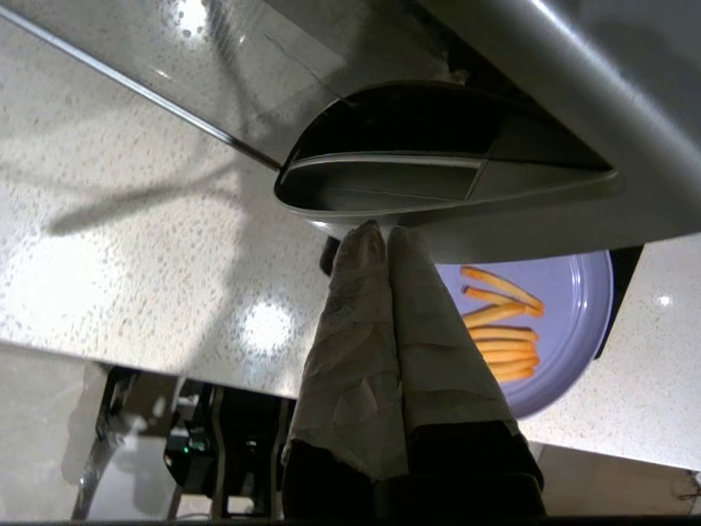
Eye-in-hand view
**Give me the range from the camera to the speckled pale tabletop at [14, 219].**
28.7 cm

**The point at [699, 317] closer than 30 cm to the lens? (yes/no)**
no

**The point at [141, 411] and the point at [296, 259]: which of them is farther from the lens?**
the point at [141, 411]

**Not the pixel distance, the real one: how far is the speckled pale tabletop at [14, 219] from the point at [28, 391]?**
97.7 cm

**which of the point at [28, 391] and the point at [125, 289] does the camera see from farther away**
the point at [28, 391]

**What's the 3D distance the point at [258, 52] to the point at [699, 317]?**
51.2 cm

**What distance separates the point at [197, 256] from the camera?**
32.9 cm

